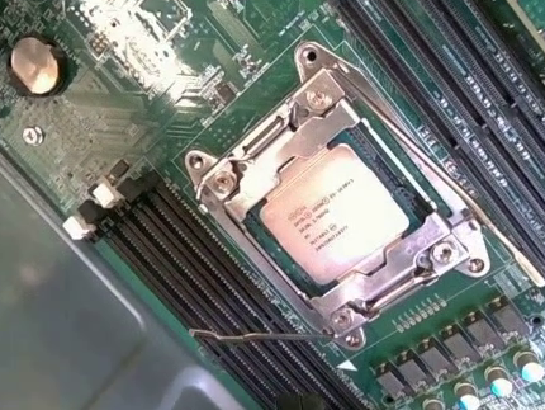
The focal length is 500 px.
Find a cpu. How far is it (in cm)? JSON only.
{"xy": [335, 215], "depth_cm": 17.8}
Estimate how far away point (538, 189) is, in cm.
16.3
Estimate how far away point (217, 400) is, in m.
0.23
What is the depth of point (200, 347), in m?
0.22
